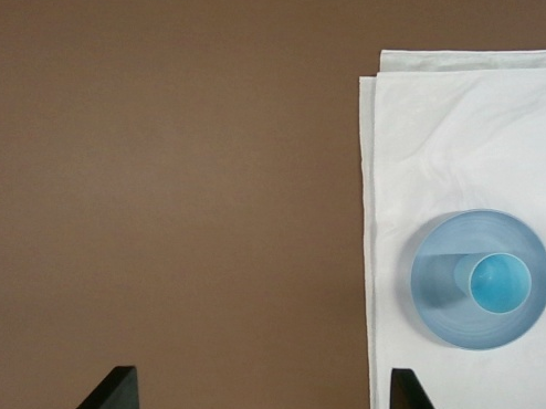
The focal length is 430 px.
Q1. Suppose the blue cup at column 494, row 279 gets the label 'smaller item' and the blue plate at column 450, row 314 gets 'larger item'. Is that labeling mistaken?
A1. No

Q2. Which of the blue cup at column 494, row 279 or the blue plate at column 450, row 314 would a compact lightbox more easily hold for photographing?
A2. The blue cup

